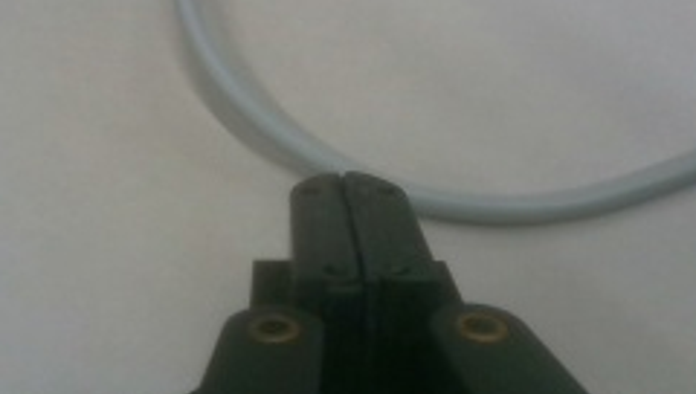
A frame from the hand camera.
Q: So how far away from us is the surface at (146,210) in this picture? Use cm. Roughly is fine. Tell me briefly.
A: Roughly 17 cm.
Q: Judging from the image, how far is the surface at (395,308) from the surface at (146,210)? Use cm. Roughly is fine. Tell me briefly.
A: About 11 cm apart.
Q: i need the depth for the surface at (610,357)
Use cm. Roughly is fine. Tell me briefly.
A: Somewhere near 16 cm.
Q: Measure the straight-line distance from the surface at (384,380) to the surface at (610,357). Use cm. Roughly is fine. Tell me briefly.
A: It comes to 9 cm.
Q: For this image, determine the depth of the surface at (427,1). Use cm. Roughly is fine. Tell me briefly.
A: Depth: 19 cm.
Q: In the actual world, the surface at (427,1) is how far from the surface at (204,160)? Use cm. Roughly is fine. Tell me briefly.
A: Roughly 8 cm.
